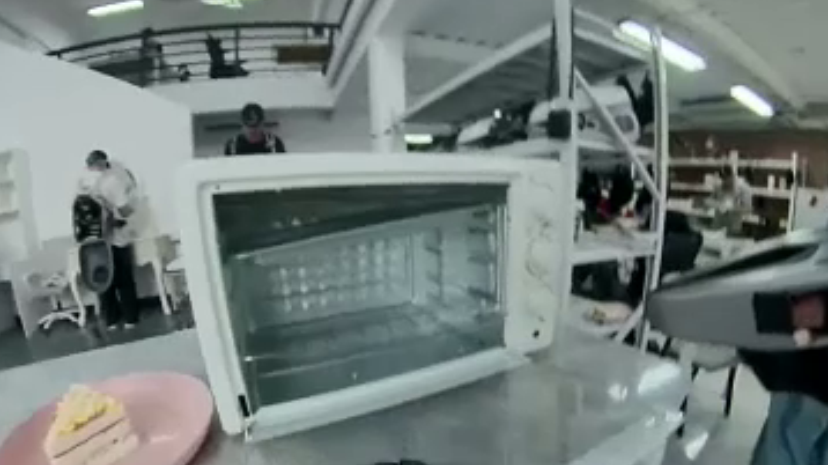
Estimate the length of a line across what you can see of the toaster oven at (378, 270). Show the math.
Real size ≈ 25.9 cm
Opposite edges: (371, 155), (388, 405)
Apparent size = √((388 − 371)² + (405 − 155)²) = 251 px
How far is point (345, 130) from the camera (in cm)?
567.6
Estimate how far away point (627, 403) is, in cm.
35.4
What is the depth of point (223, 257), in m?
0.287
